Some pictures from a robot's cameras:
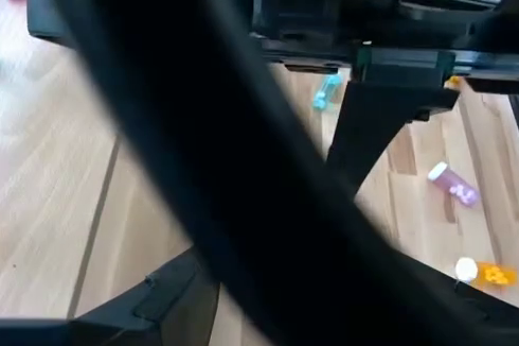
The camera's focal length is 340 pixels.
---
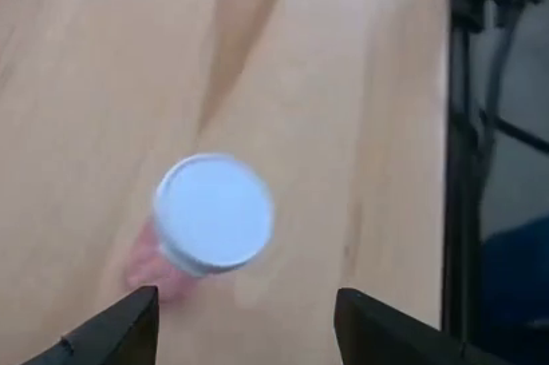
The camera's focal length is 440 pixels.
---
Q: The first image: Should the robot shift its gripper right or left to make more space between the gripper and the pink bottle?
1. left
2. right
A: 1
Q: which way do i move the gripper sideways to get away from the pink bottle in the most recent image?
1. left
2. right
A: 2
